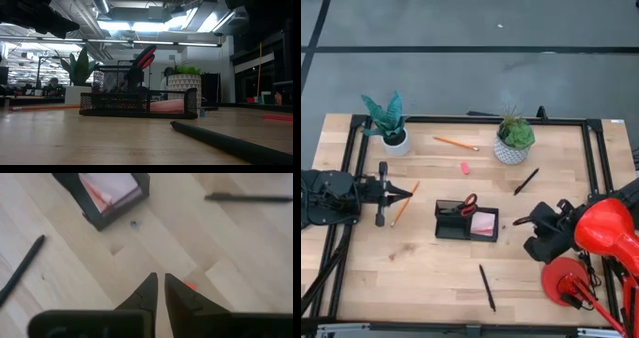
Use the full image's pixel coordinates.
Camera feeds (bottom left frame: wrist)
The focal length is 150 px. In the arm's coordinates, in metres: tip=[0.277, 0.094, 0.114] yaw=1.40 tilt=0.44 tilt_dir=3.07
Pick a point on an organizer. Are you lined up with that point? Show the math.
Organizer: at (112, 195)
Going straight down, the gripper lands at: (156, 274)
Gap right in the picture ≈ -0.066 m
Gap up in the picture ≈ 0.118 m
Picture right, in the arm's axes = (cos(yaw), sin(yaw)) = (cos(1.40), sin(1.40)) = (0.170, 0.985)
Picture up, in the arm's axes = (-sin(yaw), cos(yaw)) = (-0.985, 0.170)
Move = gap right × picture right + gap up × picture up = -0.066 × (0.170, 0.985) + 0.118 × (-0.985, 0.170) = (-0.127, -0.045) m
New position = tip + move = (0.277, 0.094) + (-0.127, -0.045) = (0.150, 0.049) m
Distance to move = √((-0.127)² + (-0.045)²) = 0.135 m
Lined up (within 0.02 m)? 0.135 ≥ 0.02, so no
